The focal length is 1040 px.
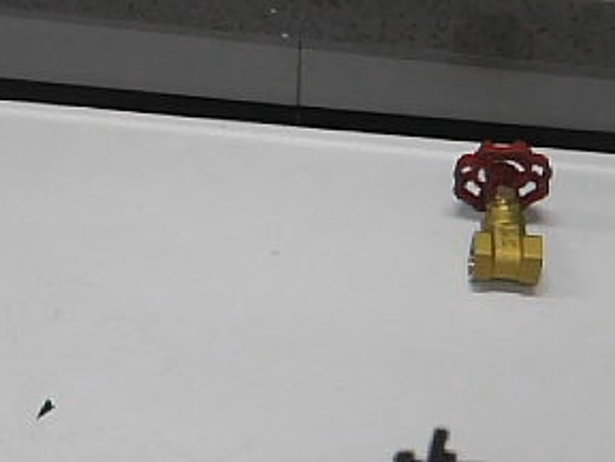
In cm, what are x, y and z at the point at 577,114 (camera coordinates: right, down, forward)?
(15.7, -6.8, 60.2)

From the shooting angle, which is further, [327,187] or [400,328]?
[327,187]

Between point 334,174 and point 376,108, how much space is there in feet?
0.184

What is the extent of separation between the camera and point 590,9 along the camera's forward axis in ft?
1.813

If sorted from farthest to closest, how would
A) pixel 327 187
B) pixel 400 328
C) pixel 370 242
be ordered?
pixel 327 187
pixel 370 242
pixel 400 328

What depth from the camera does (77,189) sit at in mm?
566

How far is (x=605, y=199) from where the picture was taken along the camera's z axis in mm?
577

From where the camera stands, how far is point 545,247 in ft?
1.778

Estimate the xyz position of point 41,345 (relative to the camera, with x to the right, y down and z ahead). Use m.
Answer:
(-0.116, 0.051, 0.476)

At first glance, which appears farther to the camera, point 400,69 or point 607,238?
point 400,69

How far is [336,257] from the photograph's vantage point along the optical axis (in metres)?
0.531

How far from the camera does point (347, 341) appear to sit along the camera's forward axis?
1.585 ft

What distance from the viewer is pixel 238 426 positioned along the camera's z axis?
1.445 feet

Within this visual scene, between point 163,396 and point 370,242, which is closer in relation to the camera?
point 163,396

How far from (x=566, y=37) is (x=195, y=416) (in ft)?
0.950

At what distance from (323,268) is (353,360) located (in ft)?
0.213

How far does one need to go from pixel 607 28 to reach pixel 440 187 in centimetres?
12.3

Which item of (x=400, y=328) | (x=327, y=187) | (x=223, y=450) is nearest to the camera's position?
(x=223, y=450)

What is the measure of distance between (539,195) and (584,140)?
84mm

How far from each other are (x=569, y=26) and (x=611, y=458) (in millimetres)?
245

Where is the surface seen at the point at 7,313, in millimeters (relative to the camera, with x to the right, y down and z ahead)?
(-135, 38, 491)

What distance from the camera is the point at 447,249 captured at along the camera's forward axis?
53.8cm

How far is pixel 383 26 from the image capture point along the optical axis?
575mm
